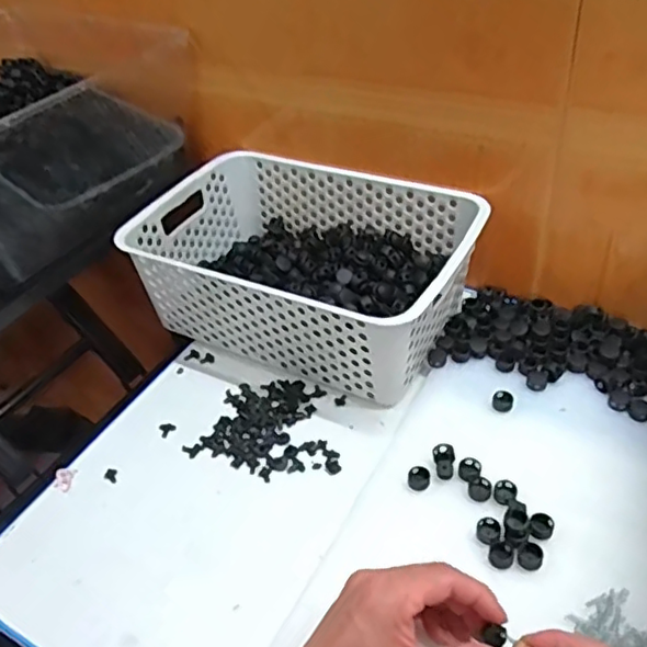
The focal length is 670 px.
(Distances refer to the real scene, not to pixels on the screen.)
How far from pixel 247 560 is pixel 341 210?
38.1 centimetres

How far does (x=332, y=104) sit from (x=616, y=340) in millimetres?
379

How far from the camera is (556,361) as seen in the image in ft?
1.940

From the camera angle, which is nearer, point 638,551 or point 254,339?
point 638,551

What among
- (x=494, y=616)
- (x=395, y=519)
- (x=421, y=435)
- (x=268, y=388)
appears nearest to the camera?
(x=494, y=616)

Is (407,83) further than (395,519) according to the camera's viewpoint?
Yes

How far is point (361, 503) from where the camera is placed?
512 millimetres

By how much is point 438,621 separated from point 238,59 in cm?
55.5

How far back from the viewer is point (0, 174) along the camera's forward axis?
69.8cm

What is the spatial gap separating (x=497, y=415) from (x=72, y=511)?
0.357 meters

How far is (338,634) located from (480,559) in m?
0.137

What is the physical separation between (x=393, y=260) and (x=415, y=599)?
362 mm

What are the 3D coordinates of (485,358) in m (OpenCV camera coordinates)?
(0.147, 0.031, 0.604)

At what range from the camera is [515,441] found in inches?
21.17

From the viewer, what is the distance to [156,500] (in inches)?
21.35

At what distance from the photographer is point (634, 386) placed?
0.561 m

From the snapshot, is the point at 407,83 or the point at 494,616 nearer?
the point at 494,616

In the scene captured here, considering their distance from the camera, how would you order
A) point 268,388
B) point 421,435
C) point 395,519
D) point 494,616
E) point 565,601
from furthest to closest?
1. point 268,388
2. point 421,435
3. point 395,519
4. point 565,601
5. point 494,616

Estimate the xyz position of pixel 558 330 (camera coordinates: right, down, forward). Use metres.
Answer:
(0.217, 0.007, 0.615)

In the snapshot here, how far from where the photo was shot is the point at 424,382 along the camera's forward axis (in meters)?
0.594

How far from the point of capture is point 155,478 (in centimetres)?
55.7

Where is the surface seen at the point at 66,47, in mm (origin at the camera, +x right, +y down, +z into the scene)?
(-300, -322, 778)

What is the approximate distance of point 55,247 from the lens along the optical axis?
638mm
